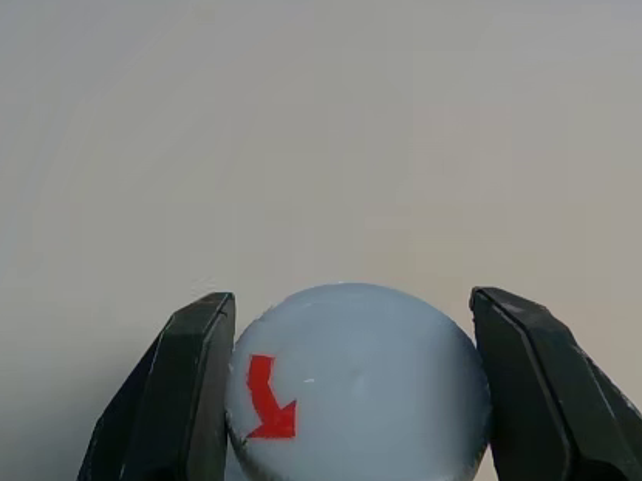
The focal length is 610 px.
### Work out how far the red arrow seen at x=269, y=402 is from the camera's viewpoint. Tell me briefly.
Maybe 108 mm.

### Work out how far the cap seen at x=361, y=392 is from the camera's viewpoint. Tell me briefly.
Maybe 110 mm.

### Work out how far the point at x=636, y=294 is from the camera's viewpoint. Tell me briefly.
Maybe 175 mm.

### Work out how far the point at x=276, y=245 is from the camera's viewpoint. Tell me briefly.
Maybe 195 mm.

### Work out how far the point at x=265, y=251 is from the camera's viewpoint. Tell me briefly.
Maybe 193 mm.

